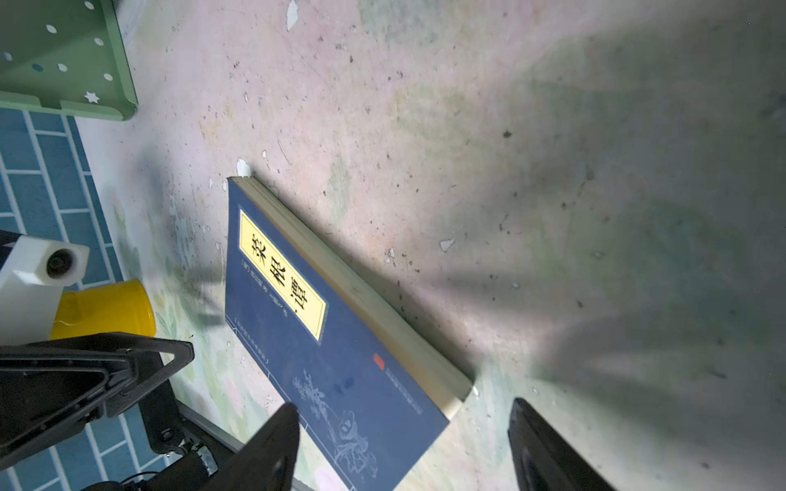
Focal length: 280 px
Input: gripper left or right of the small green plastic bin at pixel (69,60)?
Output: right
Input: Is the blue book on the right-hand or left-hand side of the small green plastic bin at pixel (69,60) in this picture?
Output: right
Input: If the gripper were moved 54 cm forward, would its fingertips stop short of the small green plastic bin at pixel (69,60)?
Output: no
Input: Is the small green plastic bin at pixel (69,60) at a smaller or larger distance from the camera than the blue book? Say closer or farther.
Output: farther
Input: Considering only the image's vertical axis, to reach the small green plastic bin at pixel (69,60), which way does the blue book need to move?
Output: up
